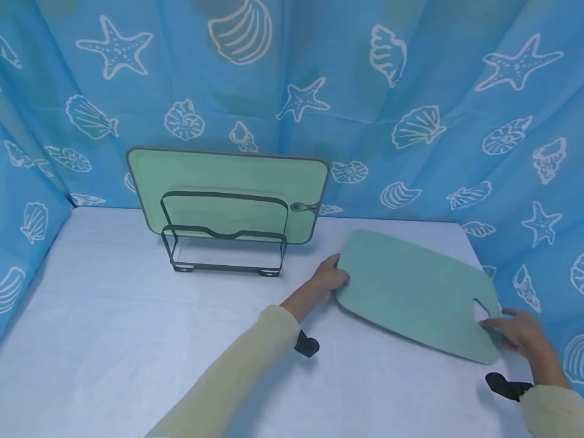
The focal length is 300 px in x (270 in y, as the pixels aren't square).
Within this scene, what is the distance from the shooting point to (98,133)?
53.2 centimetres

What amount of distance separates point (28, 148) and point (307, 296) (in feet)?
2.154

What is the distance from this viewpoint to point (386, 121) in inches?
22.30

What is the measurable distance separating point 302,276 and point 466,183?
434 millimetres

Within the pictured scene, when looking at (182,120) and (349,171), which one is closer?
(182,120)

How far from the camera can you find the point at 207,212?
0.624m

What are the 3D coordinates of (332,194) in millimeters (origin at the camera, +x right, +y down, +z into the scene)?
(93, -64, 736)

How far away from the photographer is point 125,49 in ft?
1.378

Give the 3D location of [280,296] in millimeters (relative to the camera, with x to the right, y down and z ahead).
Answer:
(-25, 180, 636)

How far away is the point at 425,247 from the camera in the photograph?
723mm

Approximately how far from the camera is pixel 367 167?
664mm

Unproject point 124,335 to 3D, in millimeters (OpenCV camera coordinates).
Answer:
(-317, 246, 540)

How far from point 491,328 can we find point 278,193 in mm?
515

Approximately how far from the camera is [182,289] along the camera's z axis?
2.028 feet

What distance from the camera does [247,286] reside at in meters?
0.639

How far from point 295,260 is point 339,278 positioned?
14.8 centimetres

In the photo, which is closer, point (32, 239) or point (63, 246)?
point (32, 239)

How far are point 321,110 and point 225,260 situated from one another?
390mm

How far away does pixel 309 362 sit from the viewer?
56.3 cm

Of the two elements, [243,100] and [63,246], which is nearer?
[243,100]

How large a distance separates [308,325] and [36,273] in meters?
0.583
